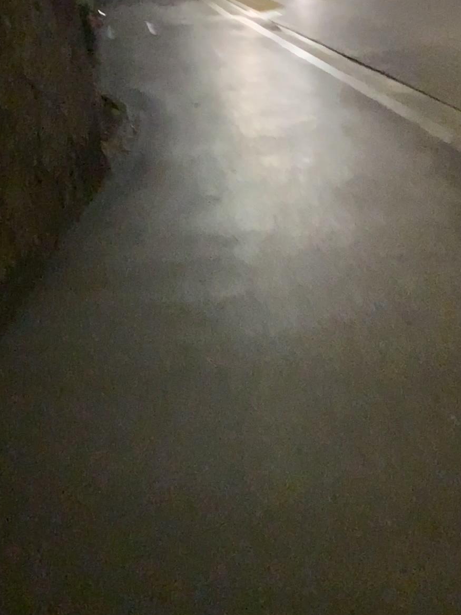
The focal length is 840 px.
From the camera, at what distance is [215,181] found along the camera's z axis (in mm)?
4774

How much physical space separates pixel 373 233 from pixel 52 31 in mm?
2087

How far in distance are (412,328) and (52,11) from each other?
2.76 metres

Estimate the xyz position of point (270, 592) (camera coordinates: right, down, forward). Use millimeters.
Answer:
(88, 637, 1920)

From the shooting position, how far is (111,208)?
455cm

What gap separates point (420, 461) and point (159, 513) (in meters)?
0.71

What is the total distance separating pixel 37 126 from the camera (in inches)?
168

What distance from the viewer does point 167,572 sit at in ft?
6.57

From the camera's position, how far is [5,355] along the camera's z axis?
10.2 ft

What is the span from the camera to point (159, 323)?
10.5ft

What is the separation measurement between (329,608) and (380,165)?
3.29 m

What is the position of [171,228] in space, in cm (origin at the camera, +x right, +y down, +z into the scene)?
(-29, -39, 416)

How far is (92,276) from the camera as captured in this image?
371cm

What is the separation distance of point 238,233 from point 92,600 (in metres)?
2.33

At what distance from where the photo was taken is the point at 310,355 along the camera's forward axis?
2874mm

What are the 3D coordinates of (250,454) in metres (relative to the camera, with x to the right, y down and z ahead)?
(0.06, 0.41, 2.39)

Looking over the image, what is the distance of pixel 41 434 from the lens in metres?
2.59
